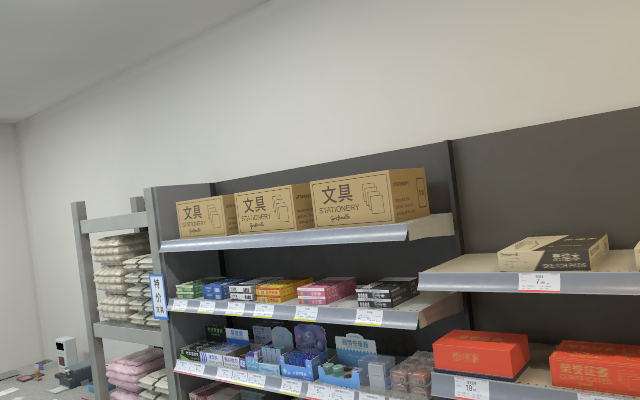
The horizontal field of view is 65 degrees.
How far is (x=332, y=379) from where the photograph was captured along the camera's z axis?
165.4cm

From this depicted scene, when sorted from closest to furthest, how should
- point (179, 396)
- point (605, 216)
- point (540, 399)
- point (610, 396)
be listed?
point (610, 396)
point (540, 399)
point (605, 216)
point (179, 396)

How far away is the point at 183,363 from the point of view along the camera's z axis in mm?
2132

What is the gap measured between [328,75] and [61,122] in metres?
2.348

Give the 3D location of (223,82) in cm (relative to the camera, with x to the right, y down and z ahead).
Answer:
(-46.7, -56.9, 243.6)

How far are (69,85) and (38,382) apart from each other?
1.975 metres

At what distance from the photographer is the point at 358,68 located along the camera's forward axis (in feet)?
6.396

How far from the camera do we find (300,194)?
5.740ft

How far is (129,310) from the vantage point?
246.2 cm

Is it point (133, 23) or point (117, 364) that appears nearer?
point (133, 23)

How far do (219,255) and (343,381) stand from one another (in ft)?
3.321

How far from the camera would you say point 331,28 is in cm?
201.4

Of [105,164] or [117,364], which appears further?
[105,164]

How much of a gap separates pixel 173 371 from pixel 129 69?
1754 mm

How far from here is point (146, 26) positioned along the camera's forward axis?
232.9 cm

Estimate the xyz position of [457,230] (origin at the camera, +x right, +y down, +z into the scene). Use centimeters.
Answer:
(44.8, 9.9, 163.9)

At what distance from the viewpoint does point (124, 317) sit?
96.89 inches

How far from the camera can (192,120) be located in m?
2.607

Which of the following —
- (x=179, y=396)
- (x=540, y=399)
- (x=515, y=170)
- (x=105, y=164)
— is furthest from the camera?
(x=105, y=164)

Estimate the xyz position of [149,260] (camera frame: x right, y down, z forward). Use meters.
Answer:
(-0.775, 0.275, 2.287)

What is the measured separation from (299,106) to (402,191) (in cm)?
79.7

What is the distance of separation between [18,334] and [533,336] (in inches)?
150.52

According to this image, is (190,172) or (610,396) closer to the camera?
(610,396)
